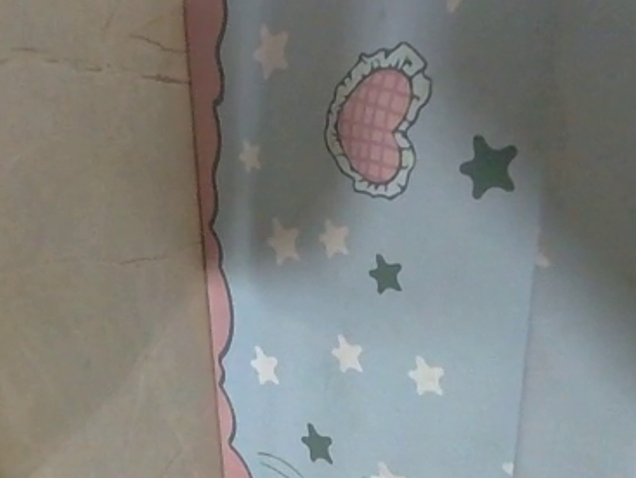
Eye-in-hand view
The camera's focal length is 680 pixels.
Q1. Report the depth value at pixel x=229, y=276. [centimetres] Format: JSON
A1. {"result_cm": 10.7}

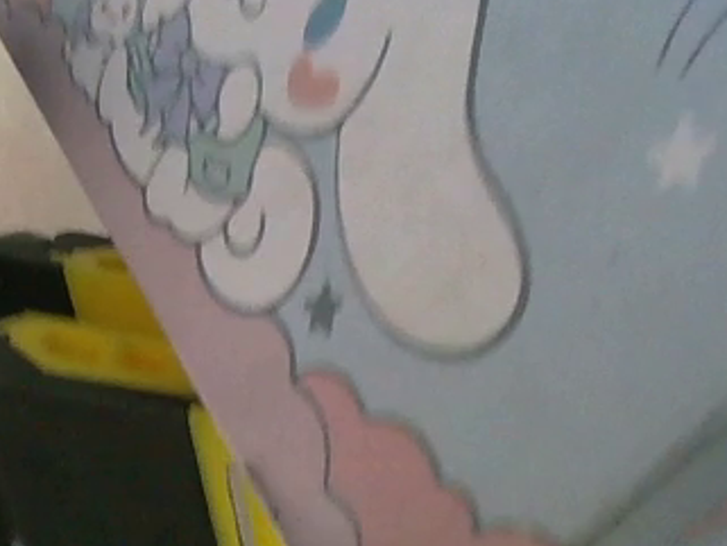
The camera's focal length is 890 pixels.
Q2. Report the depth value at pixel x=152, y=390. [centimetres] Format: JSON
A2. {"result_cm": 13.1}

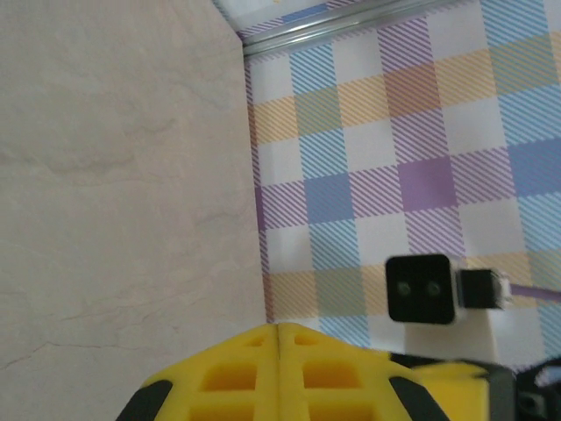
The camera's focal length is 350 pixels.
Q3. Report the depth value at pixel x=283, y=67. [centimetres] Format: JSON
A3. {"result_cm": 70.8}

